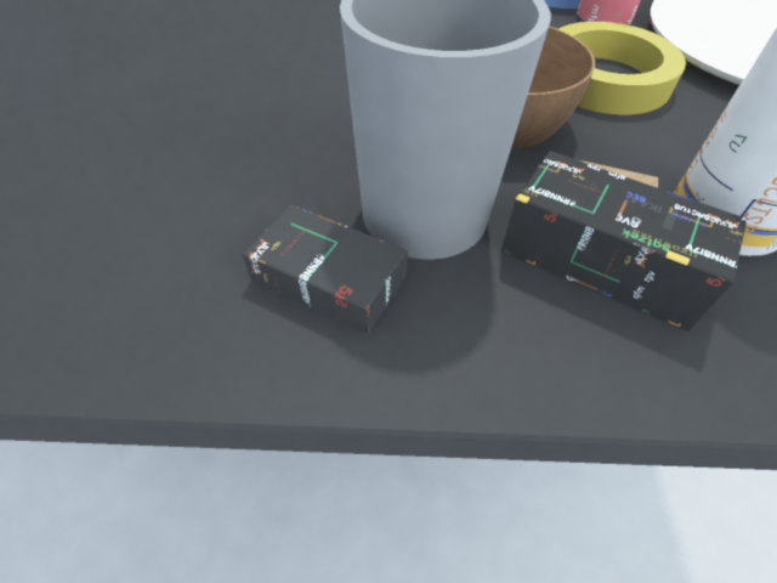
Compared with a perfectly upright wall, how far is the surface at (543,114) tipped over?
7 deg.

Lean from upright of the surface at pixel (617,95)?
0 deg.

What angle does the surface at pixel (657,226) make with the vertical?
90 deg.

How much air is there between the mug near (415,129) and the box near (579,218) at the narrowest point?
13 mm.

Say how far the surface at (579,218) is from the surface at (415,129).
96 mm.

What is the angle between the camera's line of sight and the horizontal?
52 deg.

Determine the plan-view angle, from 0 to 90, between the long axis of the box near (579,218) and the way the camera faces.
59 deg.

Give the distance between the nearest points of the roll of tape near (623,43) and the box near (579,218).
130 mm.

